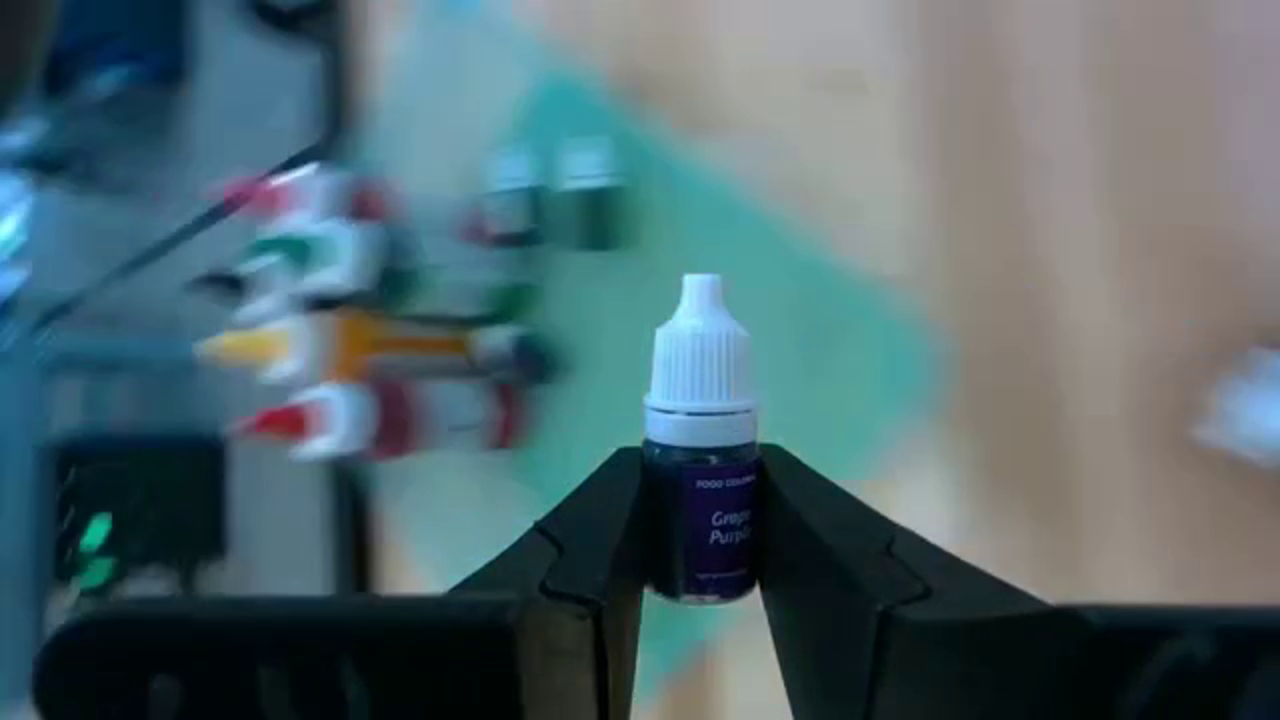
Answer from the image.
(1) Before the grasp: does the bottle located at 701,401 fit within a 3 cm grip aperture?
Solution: Yes
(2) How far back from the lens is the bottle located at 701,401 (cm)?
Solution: Roughly 9.3 cm.
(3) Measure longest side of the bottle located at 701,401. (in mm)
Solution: That's around 49 mm.
